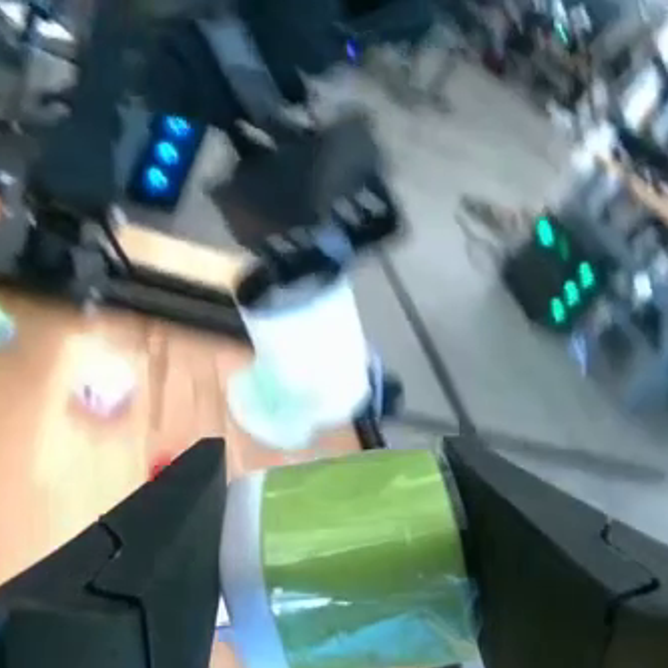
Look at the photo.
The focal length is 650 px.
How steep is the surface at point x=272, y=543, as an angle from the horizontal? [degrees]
roughly 37 deg
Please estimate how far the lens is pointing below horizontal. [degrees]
roughly 31 deg
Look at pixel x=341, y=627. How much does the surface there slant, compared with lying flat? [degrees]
roughly 66 deg
